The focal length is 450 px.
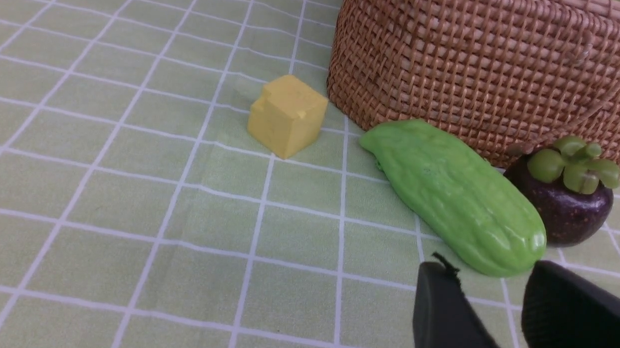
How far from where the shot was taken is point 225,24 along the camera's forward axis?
0.402 m

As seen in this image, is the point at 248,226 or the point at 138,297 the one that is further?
the point at 248,226

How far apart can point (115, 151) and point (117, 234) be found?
6.2 centimetres

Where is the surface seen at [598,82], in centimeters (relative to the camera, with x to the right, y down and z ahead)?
(17.8, -5.7, 27.9)

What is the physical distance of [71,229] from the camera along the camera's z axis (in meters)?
0.229

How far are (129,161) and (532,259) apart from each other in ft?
0.773

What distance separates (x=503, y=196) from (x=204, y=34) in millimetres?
270

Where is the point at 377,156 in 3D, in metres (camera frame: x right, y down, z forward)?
(0.045, -0.012, 0.304)

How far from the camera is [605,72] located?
10.76 inches

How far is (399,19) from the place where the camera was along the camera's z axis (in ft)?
0.904

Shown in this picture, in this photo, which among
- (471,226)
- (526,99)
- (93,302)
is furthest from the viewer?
(526,99)

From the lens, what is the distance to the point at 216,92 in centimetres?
33.3

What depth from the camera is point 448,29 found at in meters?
0.267

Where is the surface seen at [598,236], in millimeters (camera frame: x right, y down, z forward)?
(205, 45, 320)

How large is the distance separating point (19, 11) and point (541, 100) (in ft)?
1.255

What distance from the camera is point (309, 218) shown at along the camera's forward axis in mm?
268

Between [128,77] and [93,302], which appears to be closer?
[93,302]

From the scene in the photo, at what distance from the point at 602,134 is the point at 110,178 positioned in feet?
1.044

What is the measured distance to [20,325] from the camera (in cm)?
19.2

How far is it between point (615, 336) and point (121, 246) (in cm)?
21.0

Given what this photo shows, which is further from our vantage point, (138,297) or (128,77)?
(128,77)

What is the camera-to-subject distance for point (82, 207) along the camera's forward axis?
0.786 ft

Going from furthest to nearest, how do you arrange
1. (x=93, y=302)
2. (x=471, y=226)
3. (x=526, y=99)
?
(x=526, y=99) → (x=471, y=226) → (x=93, y=302)
